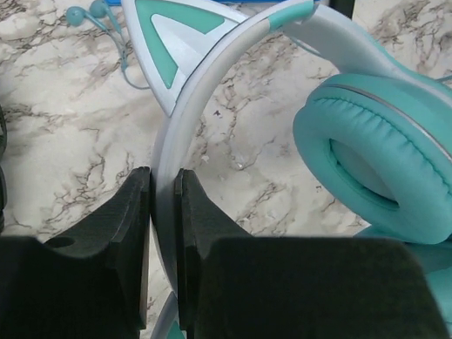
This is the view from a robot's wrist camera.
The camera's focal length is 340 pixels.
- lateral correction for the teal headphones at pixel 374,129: right
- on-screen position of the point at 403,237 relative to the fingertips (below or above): below
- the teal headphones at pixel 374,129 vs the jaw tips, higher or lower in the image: higher
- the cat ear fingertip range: 6.3 cm
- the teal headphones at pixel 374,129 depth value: 14.3 cm
